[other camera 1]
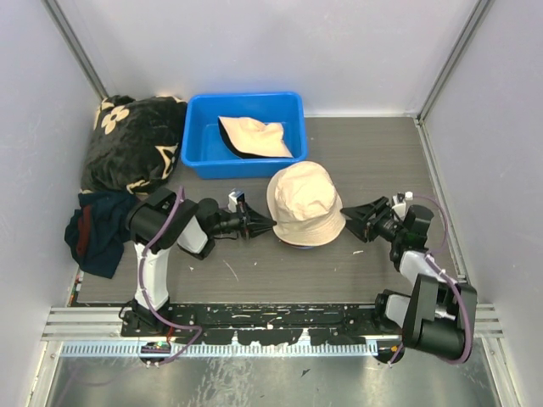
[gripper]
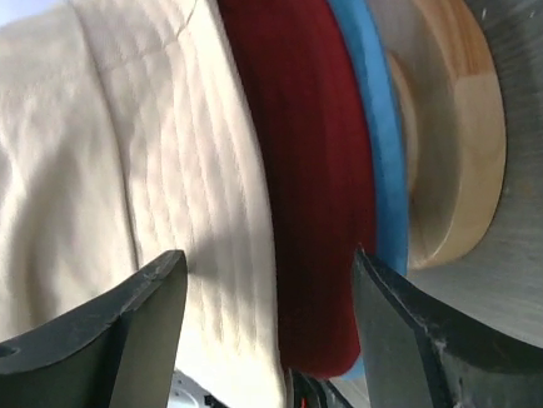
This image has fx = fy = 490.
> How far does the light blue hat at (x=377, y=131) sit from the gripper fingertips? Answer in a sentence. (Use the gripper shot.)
The light blue hat at (x=377, y=131) sits 0.050 m from the gripper's fingertips.
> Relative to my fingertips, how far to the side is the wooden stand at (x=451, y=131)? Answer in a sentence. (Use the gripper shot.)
Lining my fingers up with the wooden stand at (x=451, y=131) takes a sideways move of 0.075 m to the right.
